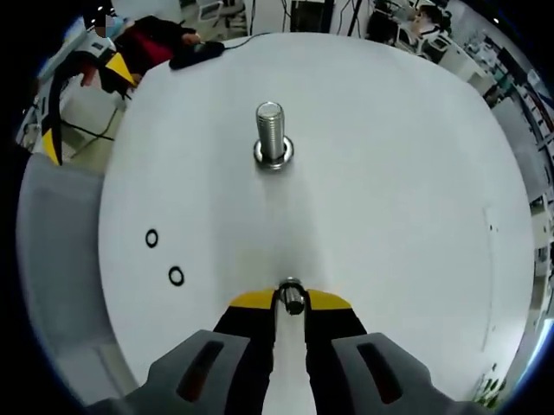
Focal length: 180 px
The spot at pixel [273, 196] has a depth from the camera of 16.1 centimetres.
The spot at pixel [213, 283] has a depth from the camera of 14.2 centimetres.
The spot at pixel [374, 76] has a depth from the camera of 21.4 centimetres.
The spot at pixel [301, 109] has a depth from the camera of 18.8 centimetres.
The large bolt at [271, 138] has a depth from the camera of 12.5 centimetres.
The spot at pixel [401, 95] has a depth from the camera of 20.5 centimetres.
